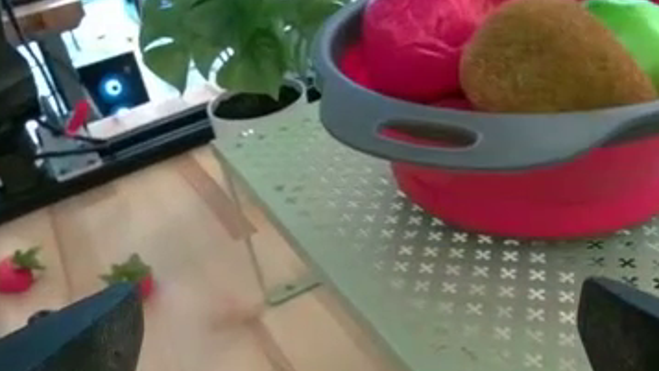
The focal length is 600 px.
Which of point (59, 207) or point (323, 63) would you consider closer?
point (323, 63)

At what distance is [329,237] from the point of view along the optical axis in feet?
0.947

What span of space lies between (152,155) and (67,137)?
0.338 feet

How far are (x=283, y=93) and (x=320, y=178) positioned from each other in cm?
20.1

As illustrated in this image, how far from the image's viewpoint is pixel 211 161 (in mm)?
667

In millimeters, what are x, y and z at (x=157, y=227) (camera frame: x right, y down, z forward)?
(-164, 41, 570)

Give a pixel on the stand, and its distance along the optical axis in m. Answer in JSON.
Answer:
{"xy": [508, 325], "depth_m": 0.222}

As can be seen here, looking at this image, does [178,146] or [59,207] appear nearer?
[59,207]

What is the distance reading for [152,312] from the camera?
1.531 ft

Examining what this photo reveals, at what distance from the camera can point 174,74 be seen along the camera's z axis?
1.554 ft

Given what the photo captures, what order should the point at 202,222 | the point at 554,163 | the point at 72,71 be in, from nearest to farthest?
the point at 554,163
the point at 202,222
the point at 72,71

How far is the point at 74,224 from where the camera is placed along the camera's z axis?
598 millimetres

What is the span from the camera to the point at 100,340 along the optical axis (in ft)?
0.285

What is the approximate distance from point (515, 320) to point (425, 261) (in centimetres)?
4.9

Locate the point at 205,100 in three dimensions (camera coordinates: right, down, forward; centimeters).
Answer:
(-15.7, -10.7, 76.6)

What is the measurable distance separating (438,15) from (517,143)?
0.102 m

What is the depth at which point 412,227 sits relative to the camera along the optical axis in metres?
0.282

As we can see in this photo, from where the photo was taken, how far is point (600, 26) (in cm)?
21.6
